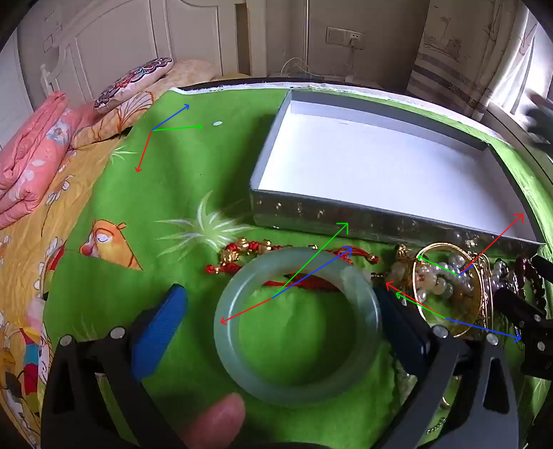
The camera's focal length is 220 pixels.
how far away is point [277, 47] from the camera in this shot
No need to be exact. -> 729 millimeters
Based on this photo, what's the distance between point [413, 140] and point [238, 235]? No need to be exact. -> 222 millimeters
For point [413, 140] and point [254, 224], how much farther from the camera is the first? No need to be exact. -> 68 millimeters
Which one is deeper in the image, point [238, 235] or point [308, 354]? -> point [238, 235]
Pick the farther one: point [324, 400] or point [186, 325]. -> point [186, 325]
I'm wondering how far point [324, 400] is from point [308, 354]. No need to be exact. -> 27 millimeters
